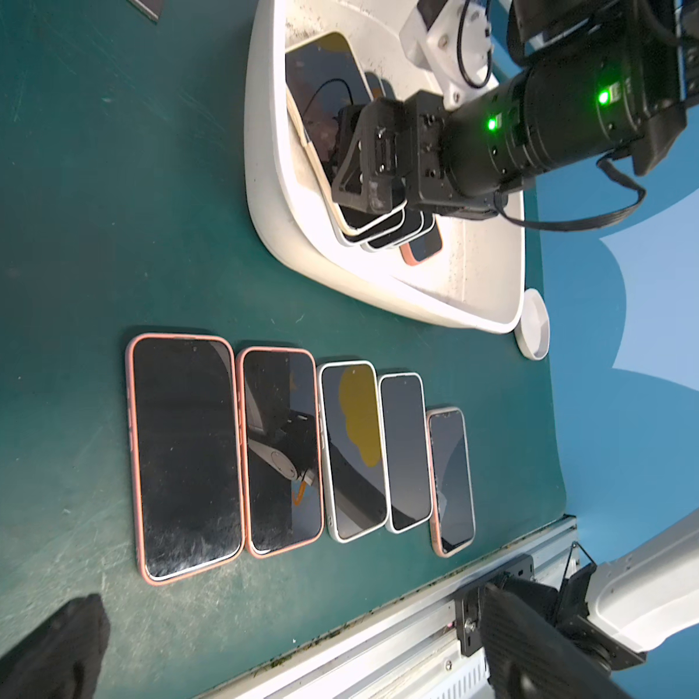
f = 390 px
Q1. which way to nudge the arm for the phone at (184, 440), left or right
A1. left

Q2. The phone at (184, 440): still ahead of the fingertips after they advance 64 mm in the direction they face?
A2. yes

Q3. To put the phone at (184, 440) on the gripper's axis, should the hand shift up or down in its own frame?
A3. down

